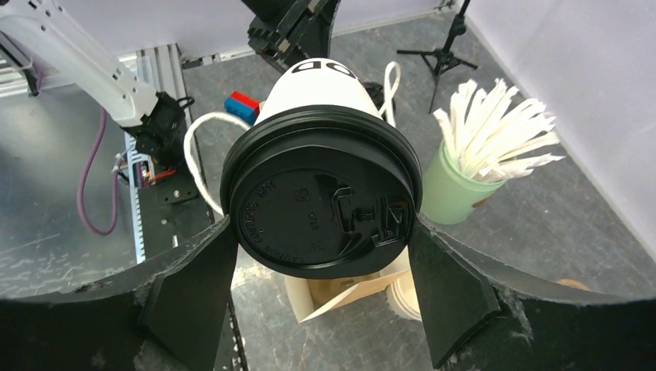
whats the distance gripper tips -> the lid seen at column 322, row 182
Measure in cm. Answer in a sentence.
The Euclidean distance from the gripper fingertips to the lid seen at column 322, row 182 is 2.8 centimeters.
